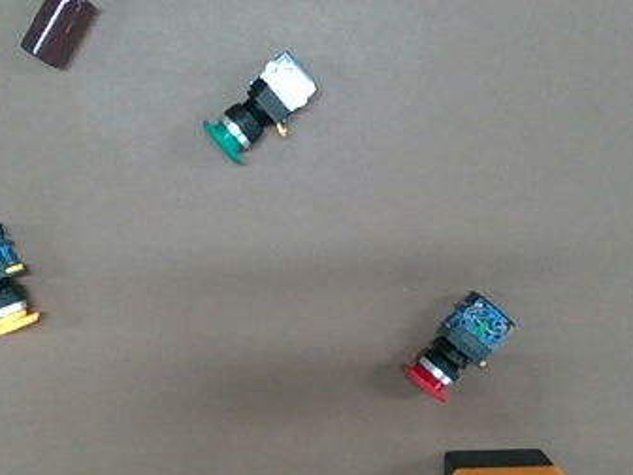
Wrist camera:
The spot at pixel 300,229 lies at roughly 538 mm from the camera.
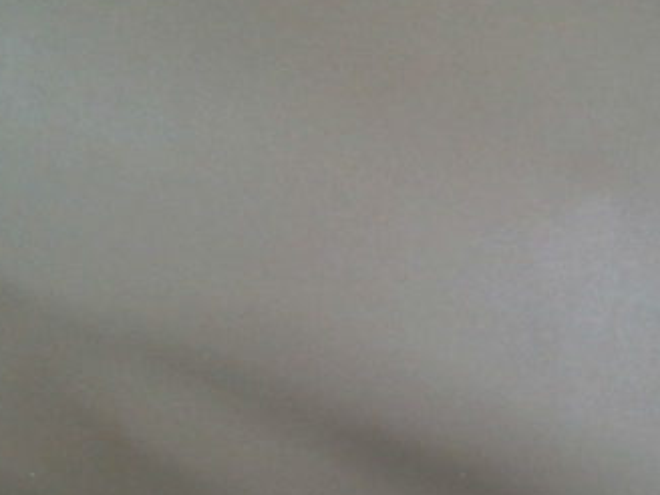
The spot at pixel 176,335 lies at roughly 507 mm from the camera.
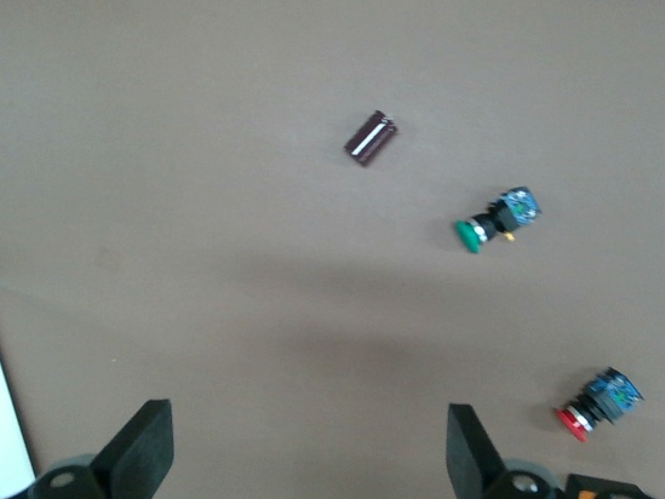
The spot at pixel 559,331 lies at roughly 493 mm from the camera.
